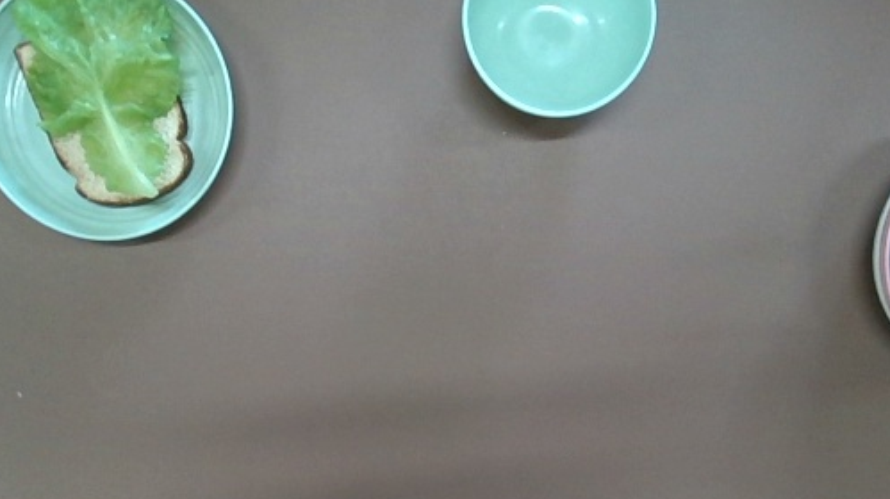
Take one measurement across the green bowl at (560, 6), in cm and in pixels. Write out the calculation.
Real size ≈ 13.4 cm
Edge pixels: (462, 16), (655, 16)
Size in the image = 655 - 462 = 193 px
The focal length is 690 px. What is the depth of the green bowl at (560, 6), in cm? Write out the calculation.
Distance = focal length * real size / size in the image = 690 * 13.4 / 193 = 47.9 cm
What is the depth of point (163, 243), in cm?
55.1
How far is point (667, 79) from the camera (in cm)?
53.3
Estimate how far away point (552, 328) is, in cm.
55.7
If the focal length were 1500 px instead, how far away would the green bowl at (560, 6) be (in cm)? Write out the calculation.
Distance = focal length * real size / size in the image = 1500 * 13.4 / 193 = 104.1 cm
